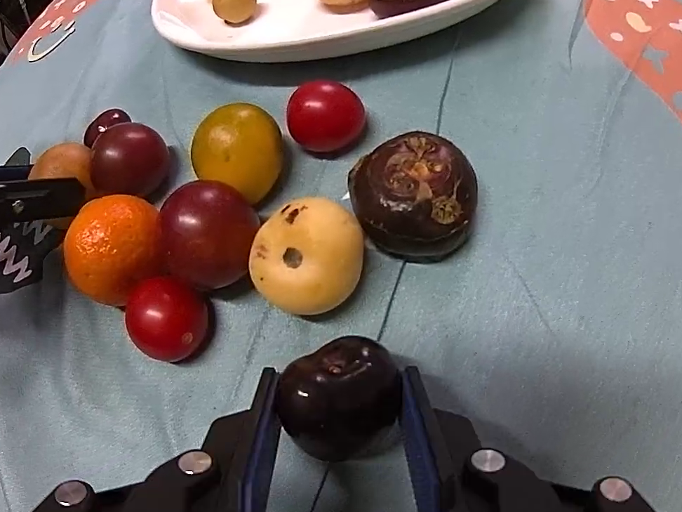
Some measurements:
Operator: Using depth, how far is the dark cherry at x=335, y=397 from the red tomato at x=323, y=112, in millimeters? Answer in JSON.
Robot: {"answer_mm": 109}
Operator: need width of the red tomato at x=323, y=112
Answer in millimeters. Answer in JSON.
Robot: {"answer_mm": 31}
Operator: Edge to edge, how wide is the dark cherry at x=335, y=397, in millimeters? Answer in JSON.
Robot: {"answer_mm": 33}
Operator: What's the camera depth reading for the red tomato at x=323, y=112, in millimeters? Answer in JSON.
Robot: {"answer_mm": 160}
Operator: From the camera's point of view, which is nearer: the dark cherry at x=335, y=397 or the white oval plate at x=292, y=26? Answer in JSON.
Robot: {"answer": "dark cherry"}
